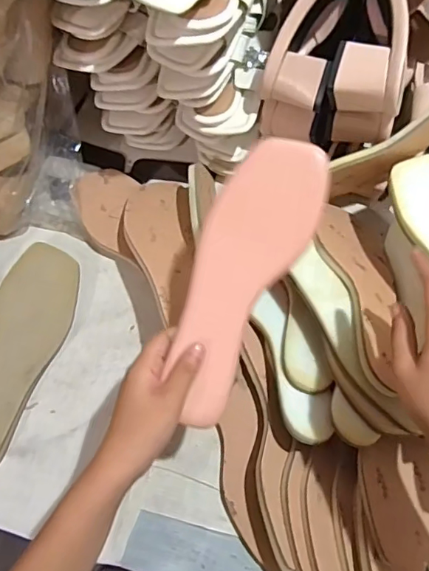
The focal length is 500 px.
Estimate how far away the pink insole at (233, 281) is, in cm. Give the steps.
Edge pixels: (322, 151), (181, 423)
Real span ≈ 24.8 cm
Span in pixels = √((322 − 181)² + (423 − 151)²) = 306 px
Depth = focal length × real span / span in pixels = 500 × 24.8 / 306 = 40.5 cm
